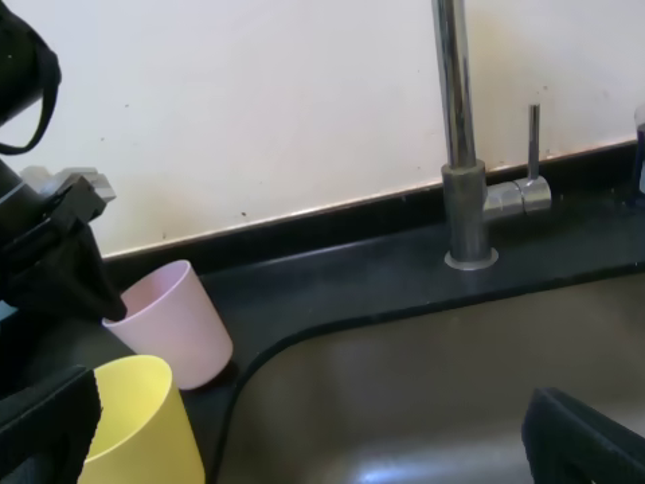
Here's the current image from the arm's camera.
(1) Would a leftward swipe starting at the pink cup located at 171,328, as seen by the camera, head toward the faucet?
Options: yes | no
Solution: no
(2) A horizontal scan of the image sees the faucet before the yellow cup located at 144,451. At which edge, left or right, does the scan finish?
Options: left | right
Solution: left
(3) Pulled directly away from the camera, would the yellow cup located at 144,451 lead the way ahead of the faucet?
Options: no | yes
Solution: no
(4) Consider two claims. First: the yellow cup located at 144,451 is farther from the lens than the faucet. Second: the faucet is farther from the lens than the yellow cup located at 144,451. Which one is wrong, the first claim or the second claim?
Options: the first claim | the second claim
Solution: the first claim
